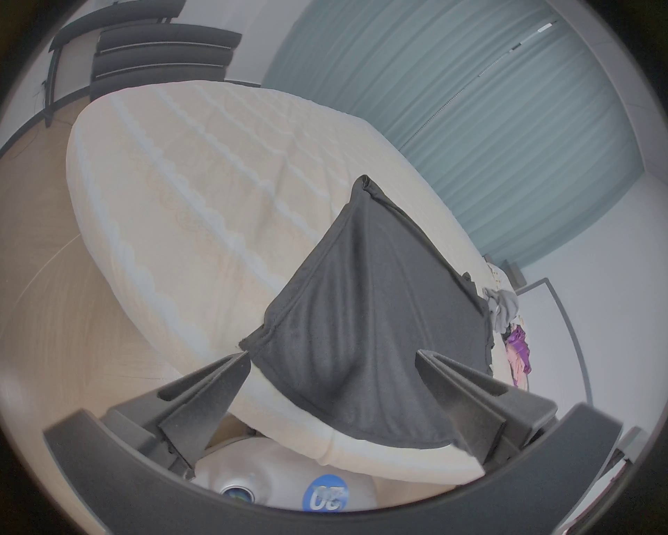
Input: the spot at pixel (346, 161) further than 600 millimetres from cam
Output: No
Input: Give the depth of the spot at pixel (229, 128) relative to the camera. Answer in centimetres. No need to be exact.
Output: Somewhere near 20 centimetres.
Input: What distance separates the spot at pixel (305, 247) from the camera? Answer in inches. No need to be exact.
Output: About 7 inches from the camera.
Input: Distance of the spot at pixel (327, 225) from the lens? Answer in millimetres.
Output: I'd estimate 219 millimetres.
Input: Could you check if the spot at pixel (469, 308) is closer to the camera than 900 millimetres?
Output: Yes
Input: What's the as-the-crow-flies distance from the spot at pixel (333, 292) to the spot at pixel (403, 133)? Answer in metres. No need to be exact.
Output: Just about 1.63 metres.
